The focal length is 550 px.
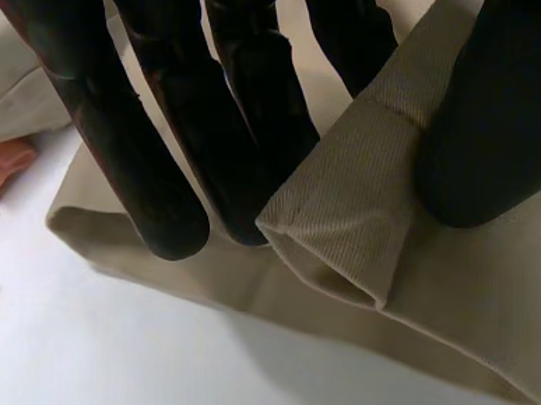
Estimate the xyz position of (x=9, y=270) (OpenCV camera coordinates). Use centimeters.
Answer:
(-11.0, 2.9, 24.0)

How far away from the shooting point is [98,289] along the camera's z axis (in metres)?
0.215

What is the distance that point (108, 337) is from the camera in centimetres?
20.2

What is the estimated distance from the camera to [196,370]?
18.0 centimetres

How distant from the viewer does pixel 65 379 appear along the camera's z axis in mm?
200

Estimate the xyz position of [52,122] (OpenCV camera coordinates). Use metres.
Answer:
(-0.100, -0.037, 0.267)

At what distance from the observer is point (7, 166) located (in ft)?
0.902

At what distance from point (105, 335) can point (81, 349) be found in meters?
0.010

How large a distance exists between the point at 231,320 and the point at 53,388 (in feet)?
0.235

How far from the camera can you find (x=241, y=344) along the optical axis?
178 millimetres

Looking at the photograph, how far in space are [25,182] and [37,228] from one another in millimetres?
32

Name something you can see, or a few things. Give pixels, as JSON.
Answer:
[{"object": "tan hem", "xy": [341, 224]}]

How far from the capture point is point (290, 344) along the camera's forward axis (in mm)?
174

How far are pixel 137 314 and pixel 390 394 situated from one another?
0.098 m

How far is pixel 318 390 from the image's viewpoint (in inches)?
6.29
